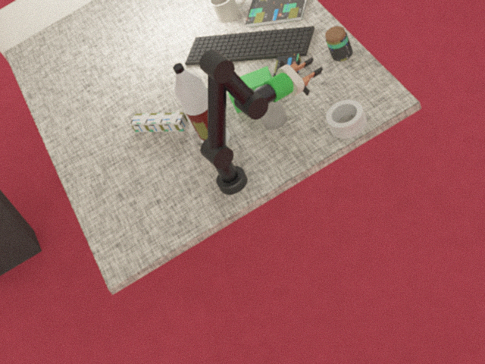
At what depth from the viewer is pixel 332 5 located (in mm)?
4147

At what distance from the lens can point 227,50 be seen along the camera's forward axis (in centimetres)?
312.9

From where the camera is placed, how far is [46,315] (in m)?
3.543

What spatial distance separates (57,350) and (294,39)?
140.4cm

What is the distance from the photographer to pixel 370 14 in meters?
4.018

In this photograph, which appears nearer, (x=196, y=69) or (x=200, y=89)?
(x=200, y=89)

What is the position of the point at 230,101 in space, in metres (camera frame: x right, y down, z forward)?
(-0.037, -0.252, 2.983)

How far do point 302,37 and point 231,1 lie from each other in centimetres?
32.4

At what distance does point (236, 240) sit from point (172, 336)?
16.86 inches

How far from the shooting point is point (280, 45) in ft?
10.024

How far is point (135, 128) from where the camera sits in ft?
9.948

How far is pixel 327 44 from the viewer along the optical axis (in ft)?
9.478

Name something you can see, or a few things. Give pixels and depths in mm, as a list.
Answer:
- keyboard [253,45]: 3101 mm
- bottle [193,99]: 2714 mm

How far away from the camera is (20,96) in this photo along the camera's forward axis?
177.79 inches

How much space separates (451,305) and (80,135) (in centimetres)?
132.0

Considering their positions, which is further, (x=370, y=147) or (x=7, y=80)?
(x=7, y=80)

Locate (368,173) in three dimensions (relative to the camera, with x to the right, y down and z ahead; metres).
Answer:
(0.460, -0.032, 3.449)
